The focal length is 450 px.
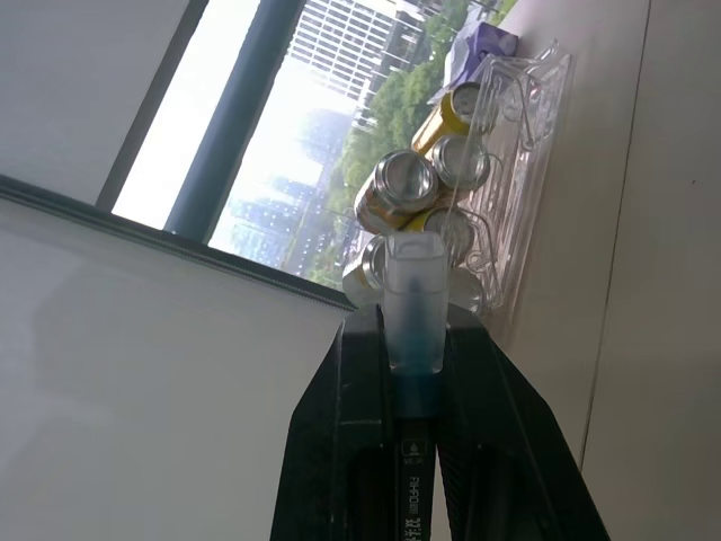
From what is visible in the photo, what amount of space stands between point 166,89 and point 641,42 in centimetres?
69.2

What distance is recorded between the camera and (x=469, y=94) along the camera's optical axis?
0.419 m

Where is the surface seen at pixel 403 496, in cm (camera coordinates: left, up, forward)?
(-0.7, -3.9, 7.6)

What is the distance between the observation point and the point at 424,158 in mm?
401

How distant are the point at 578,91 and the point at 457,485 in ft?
1.287

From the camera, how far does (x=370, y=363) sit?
0.233ft

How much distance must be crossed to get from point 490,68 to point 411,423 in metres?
0.420

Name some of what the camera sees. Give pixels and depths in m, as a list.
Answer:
- blue-ended pen [412, 327]: 0.073 m

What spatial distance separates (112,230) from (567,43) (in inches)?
25.44

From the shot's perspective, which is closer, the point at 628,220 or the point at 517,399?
the point at 517,399

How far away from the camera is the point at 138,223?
67.5cm

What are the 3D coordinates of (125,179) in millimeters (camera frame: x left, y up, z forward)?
(368, 145, 692)

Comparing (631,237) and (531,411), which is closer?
(531,411)

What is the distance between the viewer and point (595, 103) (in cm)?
34.2

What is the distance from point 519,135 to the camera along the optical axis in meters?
0.410

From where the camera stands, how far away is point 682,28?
0.943 feet

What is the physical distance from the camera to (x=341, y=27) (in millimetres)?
918

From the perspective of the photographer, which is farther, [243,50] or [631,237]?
[243,50]
